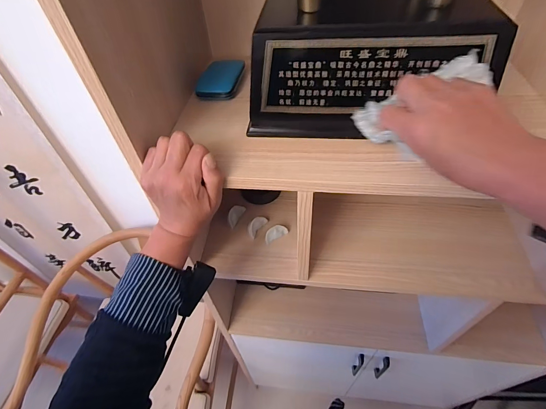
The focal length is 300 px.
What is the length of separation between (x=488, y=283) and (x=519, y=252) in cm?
7.0

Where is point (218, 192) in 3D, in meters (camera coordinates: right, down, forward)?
(-0.063, -0.014, 0.347)

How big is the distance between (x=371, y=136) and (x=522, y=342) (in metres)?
0.702

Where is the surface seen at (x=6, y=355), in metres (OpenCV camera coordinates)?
(-0.874, 0.495, 0.953)

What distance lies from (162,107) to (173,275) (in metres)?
0.217

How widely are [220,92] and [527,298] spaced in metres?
0.582

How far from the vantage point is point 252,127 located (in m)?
0.390

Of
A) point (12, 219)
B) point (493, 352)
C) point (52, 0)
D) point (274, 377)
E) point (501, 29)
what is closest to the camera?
point (52, 0)

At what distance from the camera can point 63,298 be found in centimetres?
112.7

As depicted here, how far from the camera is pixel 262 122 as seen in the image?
0.383 meters

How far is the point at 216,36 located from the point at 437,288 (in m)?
0.578

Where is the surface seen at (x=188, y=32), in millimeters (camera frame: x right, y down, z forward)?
(-130, -262, 460)

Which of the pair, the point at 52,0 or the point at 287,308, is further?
the point at 287,308

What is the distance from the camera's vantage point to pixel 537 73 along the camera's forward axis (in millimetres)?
420

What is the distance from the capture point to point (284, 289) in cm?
82.9

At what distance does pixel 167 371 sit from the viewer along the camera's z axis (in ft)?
3.119

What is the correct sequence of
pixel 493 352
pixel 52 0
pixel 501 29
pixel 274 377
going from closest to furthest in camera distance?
pixel 52 0, pixel 501 29, pixel 493 352, pixel 274 377

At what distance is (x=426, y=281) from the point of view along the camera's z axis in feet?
1.648

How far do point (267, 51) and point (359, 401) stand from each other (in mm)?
1478

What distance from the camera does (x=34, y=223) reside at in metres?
1.094

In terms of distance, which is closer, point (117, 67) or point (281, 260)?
point (117, 67)

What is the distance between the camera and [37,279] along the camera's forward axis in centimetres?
100.5

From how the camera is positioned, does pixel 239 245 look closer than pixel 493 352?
Yes
